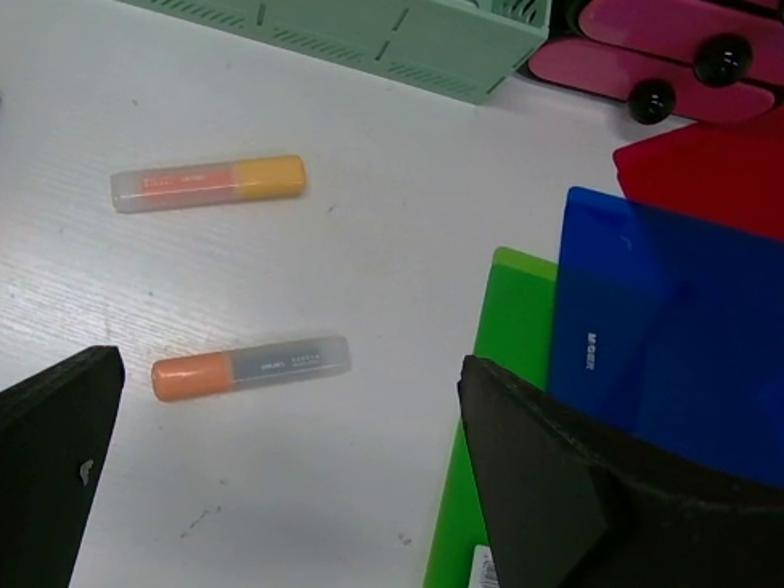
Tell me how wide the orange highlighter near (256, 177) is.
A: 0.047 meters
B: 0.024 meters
B
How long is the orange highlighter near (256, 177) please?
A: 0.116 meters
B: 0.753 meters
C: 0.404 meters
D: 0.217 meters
A
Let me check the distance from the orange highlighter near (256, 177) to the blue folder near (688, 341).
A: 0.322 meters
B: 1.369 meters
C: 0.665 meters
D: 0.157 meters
A
